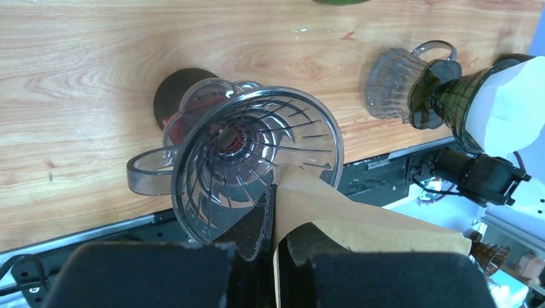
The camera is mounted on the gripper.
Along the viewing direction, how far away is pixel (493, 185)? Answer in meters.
It's about 0.473 meters away.
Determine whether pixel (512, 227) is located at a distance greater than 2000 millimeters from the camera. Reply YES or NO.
NO
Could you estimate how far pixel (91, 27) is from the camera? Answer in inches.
Pixel (91, 27) sits about 10.2 inches away.
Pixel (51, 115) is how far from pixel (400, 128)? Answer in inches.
That's roughly 20.0 inches.
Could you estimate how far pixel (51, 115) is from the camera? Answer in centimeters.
That's 27.0 centimeters.
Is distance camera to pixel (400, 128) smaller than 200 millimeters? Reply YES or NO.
NO
